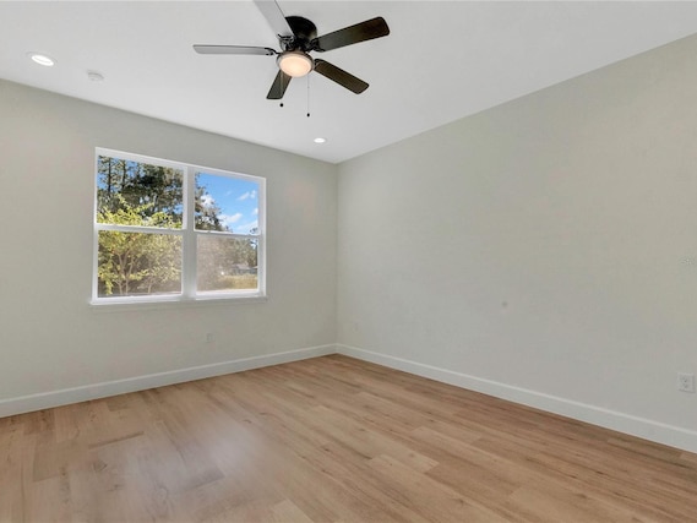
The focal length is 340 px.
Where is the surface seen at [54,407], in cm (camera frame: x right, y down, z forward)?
(-256, 127, 286)

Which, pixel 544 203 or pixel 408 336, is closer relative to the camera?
pixel 544 203

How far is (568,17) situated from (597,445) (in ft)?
9.19

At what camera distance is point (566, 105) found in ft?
9.64

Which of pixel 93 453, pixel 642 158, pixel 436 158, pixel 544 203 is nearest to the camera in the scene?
pixel 93 453

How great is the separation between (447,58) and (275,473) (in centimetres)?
305

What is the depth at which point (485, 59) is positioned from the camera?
2.61 m

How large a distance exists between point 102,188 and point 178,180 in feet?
2.41

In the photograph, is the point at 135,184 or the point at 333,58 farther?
the point at 135,184

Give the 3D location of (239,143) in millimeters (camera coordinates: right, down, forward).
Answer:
(-1337, -1435, 4126)

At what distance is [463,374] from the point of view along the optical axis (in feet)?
11.8

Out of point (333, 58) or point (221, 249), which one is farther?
point (221, 249)

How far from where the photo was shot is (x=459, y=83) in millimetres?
2957

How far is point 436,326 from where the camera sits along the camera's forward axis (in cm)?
383

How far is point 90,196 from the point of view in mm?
3113

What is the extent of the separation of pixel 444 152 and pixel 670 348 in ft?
8.28

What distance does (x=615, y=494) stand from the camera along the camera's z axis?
1.89m

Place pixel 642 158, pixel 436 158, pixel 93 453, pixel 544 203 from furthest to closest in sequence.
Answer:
pixel 436 158 > pixel 544 203 > pixel 642 158 > pixel 93 453

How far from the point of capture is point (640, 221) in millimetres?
2608

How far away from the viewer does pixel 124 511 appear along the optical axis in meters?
1.65

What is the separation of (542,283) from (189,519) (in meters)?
3.03

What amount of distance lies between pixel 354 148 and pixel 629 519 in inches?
162

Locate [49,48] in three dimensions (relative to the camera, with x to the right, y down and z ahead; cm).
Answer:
(-212, -151, 234)
